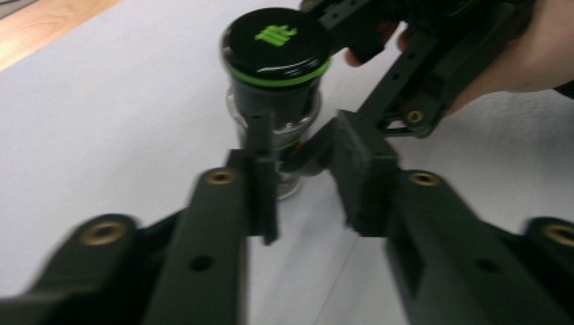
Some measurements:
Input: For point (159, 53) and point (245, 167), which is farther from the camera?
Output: Point (159, 53)
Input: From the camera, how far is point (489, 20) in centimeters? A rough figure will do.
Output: Around 11 centimeters
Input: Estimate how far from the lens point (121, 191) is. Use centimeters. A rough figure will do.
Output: Around 18 centimeters
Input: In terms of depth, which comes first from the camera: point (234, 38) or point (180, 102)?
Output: Point (234, 38)
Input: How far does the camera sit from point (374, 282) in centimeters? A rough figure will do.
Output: Around 17 centimeters
